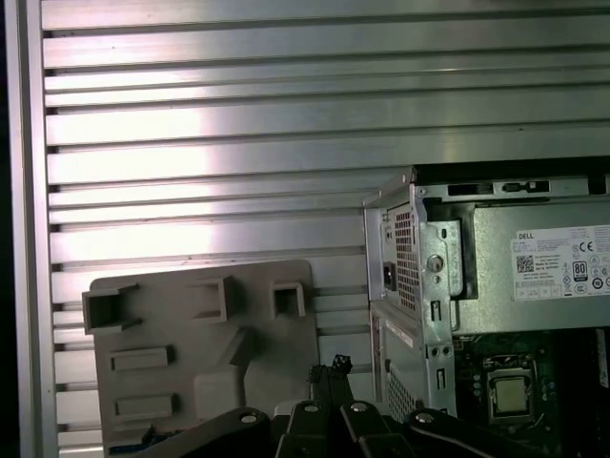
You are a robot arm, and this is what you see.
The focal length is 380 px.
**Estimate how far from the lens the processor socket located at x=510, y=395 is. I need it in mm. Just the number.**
358

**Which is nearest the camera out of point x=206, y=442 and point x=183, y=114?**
point x=206, y=442

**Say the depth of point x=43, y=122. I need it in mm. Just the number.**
379

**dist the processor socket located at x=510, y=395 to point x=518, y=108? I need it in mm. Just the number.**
289

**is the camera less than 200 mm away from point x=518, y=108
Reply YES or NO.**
NO

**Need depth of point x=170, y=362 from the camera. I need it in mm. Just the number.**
367

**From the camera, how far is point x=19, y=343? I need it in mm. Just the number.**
371

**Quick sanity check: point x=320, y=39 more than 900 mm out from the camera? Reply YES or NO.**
NO

